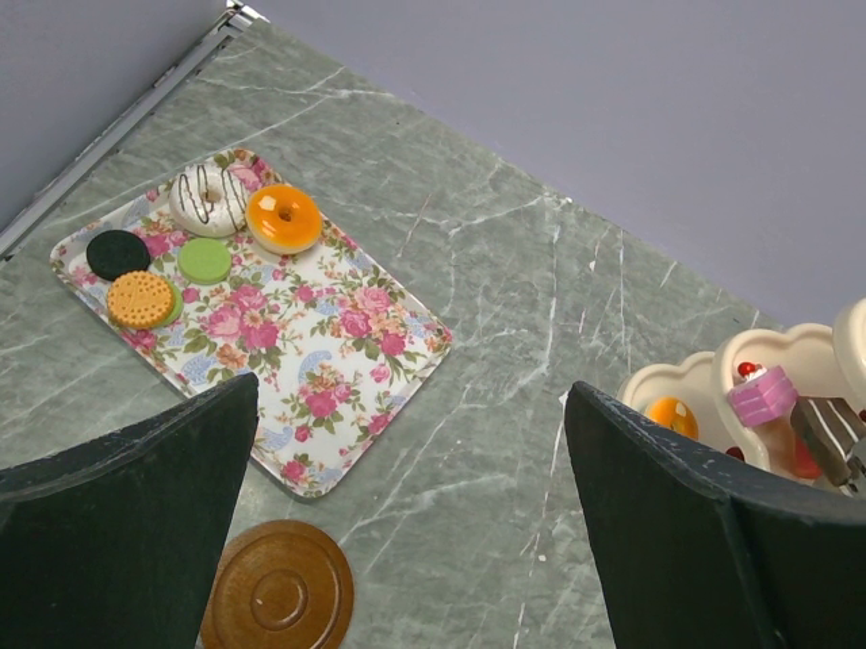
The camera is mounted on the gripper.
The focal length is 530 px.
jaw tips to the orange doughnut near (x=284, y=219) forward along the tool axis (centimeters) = 31.3
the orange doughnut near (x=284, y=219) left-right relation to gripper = left
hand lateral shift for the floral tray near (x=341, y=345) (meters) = left 0.080
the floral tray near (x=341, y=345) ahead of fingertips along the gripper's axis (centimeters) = 21.7
